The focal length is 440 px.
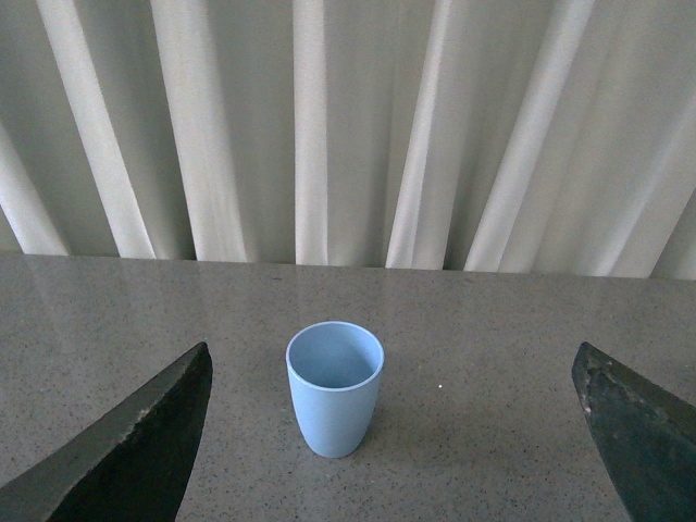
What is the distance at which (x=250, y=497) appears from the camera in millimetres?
349

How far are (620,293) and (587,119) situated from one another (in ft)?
0.827

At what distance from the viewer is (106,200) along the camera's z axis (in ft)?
1.968

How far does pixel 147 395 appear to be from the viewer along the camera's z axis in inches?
3.08

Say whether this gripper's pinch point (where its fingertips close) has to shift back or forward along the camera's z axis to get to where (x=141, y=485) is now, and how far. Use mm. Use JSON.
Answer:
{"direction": "back", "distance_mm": 30}

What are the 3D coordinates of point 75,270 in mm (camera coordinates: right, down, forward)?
(-392, 4, 621)

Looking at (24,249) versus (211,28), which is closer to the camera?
(211,28)

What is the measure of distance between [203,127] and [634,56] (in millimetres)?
516

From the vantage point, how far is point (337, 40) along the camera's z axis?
0.471m

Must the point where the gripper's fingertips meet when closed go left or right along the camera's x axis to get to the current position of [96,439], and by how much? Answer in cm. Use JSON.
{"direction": "left", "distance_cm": 4.9}

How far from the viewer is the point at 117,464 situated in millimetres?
65

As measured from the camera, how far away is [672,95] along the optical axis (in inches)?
20.02

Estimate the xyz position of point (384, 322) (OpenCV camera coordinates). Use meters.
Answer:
(0.046, 0.068, 0.543)

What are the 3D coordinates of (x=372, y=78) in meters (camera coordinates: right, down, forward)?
(0.030, -0.230, 0.528)

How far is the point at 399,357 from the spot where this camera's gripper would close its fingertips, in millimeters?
400

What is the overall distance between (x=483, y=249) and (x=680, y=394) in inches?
11.03

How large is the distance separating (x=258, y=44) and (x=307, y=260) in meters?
0.293

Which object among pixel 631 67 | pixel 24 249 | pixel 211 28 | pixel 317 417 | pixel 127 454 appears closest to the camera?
pixel 127 454

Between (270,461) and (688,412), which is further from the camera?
(270,461)

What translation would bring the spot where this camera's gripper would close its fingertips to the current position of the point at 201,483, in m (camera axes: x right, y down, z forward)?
(-0.130, 0.158, 0.256)

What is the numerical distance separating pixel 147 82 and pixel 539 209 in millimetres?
539

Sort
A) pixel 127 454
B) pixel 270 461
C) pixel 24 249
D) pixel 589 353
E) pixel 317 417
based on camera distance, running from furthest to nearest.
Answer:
1. pixel 24 249
2. pixel 270 461
3. pixel 317 417
4. pixel 589 353
5. pixel 127 454

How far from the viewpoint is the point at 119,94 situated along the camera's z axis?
20.37 inches

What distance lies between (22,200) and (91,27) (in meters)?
0.278

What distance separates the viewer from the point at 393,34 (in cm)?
51.1

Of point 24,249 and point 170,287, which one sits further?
point 24,249

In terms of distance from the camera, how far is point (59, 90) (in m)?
0.542
